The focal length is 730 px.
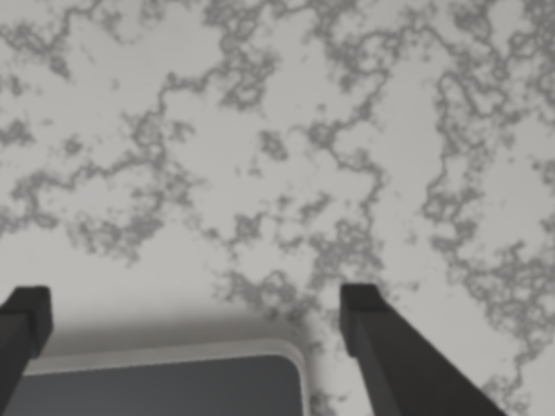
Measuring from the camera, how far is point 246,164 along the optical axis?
217mm

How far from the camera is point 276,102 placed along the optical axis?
0.212 m

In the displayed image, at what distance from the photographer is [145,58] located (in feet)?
0.678

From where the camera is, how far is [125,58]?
206 mm

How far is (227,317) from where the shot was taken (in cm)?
23.0

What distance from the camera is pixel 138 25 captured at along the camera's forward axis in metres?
0.204

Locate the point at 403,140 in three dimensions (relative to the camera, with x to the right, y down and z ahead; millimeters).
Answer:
(37, -20, 218)

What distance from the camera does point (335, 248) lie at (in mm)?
226

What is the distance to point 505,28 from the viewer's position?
0.210 metres

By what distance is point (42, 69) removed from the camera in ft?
0.674
